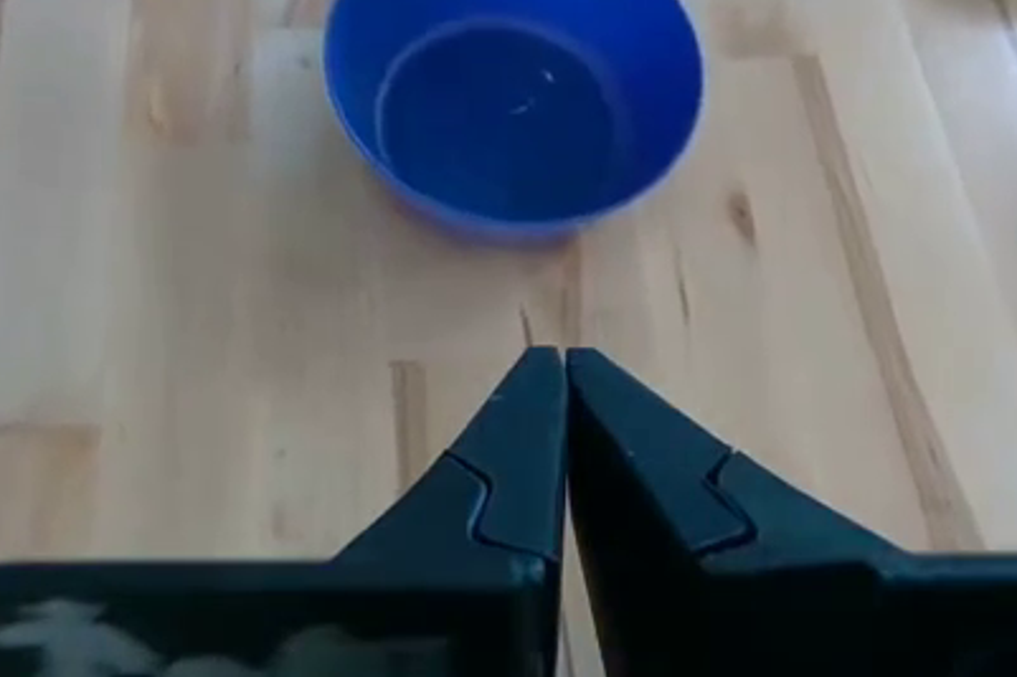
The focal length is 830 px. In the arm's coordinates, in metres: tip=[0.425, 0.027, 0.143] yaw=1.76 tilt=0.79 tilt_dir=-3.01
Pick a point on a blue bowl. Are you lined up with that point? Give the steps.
Blue bowl: at (516, 69)
Spot straight below the gripper: (506, 527)
Gap right in the picture ≈ 0.003 m
Gap up in the picture ≈ 0.159 m
Picture right, in the arm's axes = (cos(yaw), sin(yaw)) = (cos(1.76), sin(1.76)) = (-0.188, 0.982)
Picture up, in the arm's axes = (-sin(yaw), cos(yaw)) = (-0.982, -0.188)
Move = gap right × picture right + gap up × picture up = 0.003 × (-0.188, 0.982) + 0.159 × (-0.982, -0.188) = (-0.157, -0.027) m
New position = tip + move = (0.425, 0.027) + (-0.157, -0.027) = (0.268, 0.000) m
Distance to move = √((-0.157)² + (-0.027)²) = 0.159 m
Lined up (within 0.02 m)? 0.159 ≥ 0.02, so no
